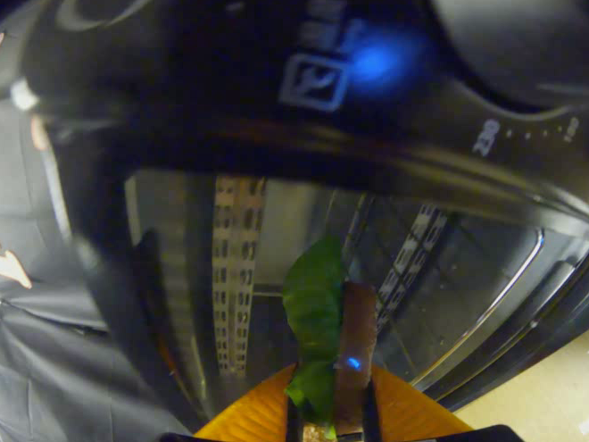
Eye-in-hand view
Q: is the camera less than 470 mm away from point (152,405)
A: No.
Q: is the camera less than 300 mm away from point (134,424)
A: No.
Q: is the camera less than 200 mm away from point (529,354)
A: Yes.
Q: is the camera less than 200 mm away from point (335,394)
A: Yes.
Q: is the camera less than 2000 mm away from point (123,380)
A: Yes.
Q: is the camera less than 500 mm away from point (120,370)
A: No.
